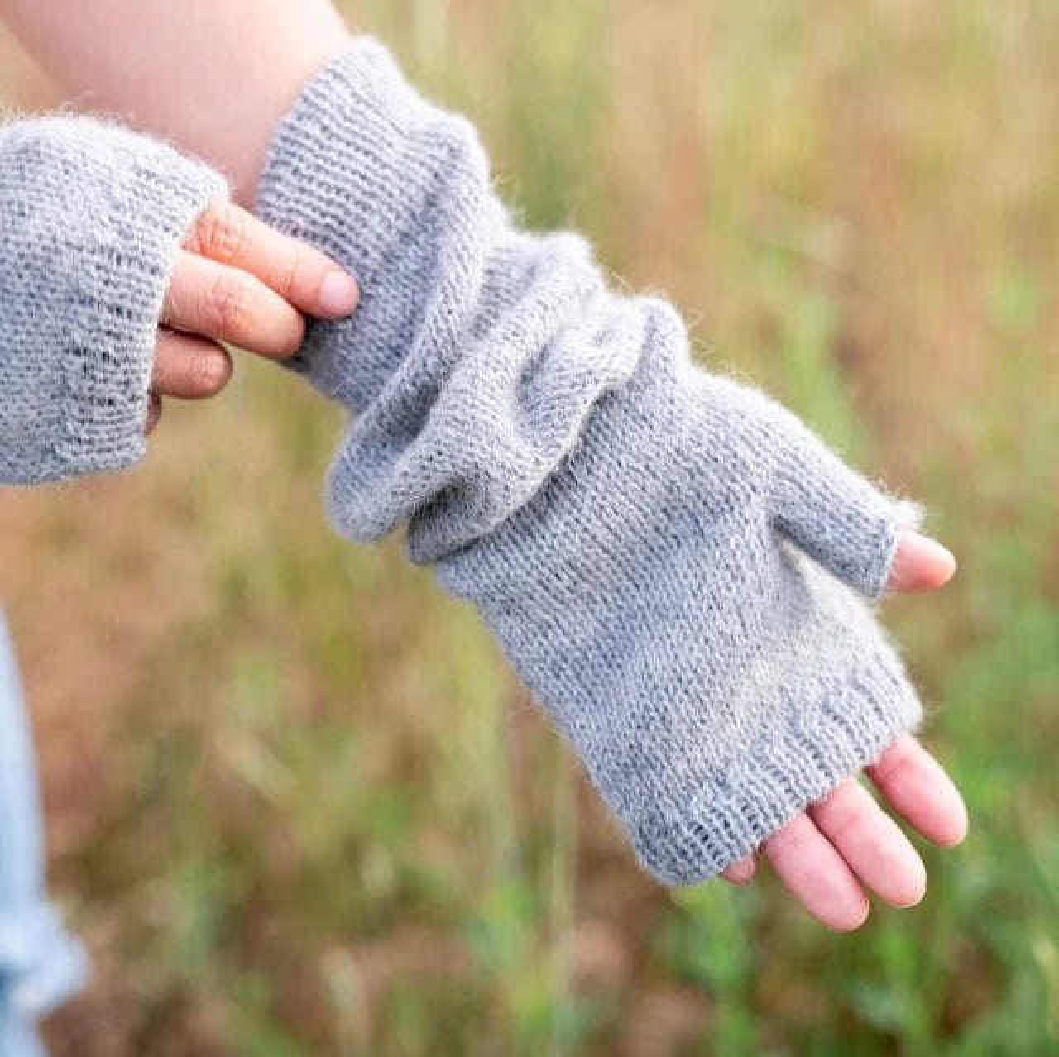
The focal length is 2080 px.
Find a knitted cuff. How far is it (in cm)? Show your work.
Position in the image: (589, 483)
Edge pixels: (298, 106), (828, 788)
Span in the image = √((828 − 298)² + (788 − 106)²) = 864 px
Physical span ≈ 22.0 cm
Distance from the camera = focal length × physical span ÷ span in the image = 2080 × 22.0 ÷ 864 = 53.0 cm
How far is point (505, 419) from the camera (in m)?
0.51
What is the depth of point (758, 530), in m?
0.52
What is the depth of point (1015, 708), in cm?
68.8
